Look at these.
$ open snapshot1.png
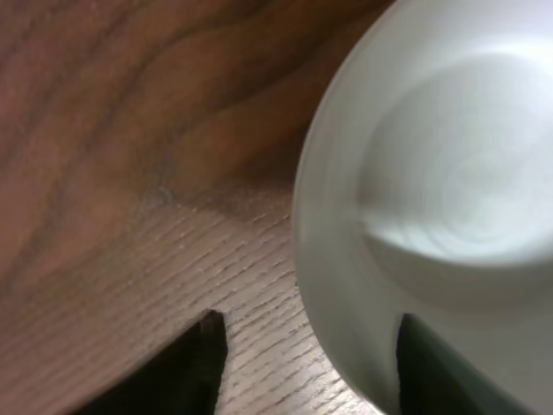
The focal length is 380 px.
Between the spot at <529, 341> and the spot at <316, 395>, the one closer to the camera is the spot at <529, 341>.
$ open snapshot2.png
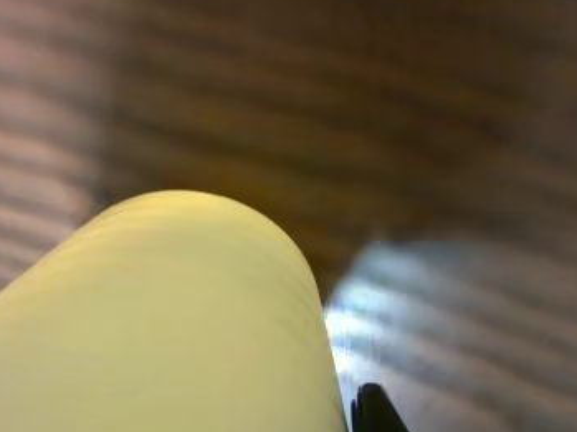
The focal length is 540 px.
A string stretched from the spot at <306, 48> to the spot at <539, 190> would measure 0.057 m.
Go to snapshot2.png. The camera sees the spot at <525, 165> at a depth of 0.109 m.
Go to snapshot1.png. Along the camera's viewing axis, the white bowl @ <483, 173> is 0.110 m out.
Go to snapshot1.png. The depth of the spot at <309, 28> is 0.113 m.
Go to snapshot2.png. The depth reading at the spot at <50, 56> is 0.119 m.
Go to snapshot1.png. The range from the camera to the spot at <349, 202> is 0.114 m.
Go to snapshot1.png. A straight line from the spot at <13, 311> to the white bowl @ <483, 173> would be 0.170 m long.
